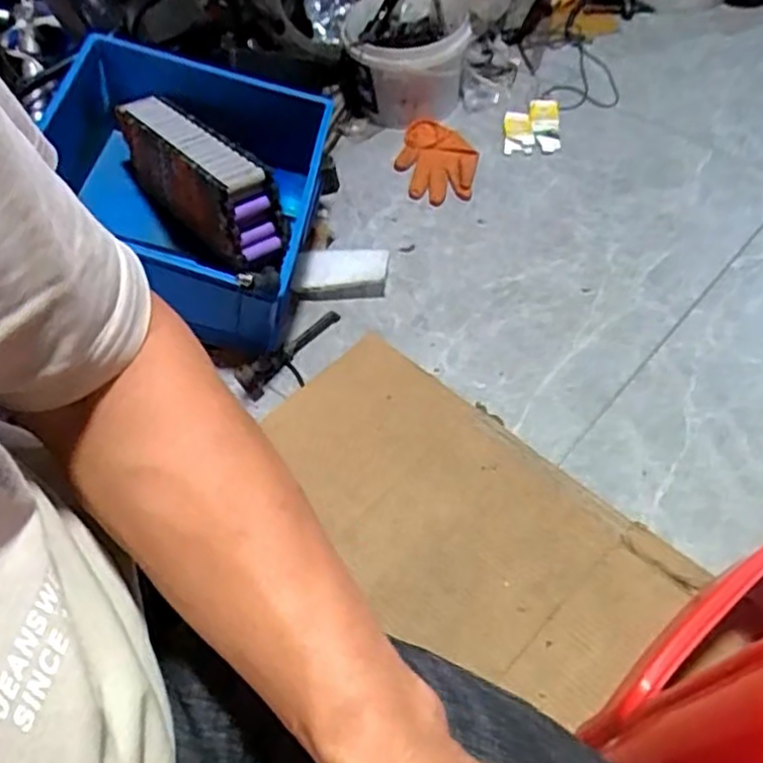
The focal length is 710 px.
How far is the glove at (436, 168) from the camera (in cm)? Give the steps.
Edges: (435, 121), (435, 206)
Physical size ≈ 14.1 cm
Size in pixels = 206 − 121 = 85 px
Distance = focal length × physical size / size in pixels = 710 × 14.1 / 85 = 117.8 cm
